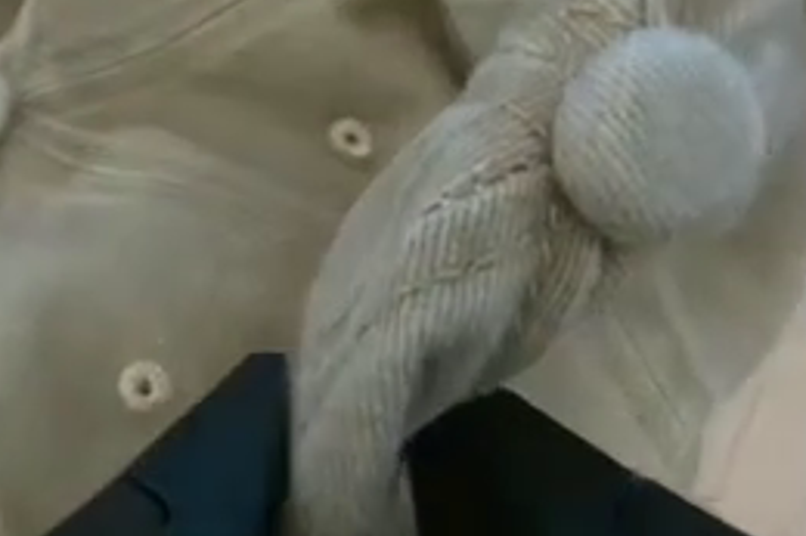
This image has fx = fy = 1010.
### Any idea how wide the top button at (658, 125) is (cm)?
approx. 2.1 centimeters

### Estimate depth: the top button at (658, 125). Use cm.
approx. 8.9 centimeters

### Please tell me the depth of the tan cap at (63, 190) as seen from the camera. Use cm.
approx. 18.2 centimeters

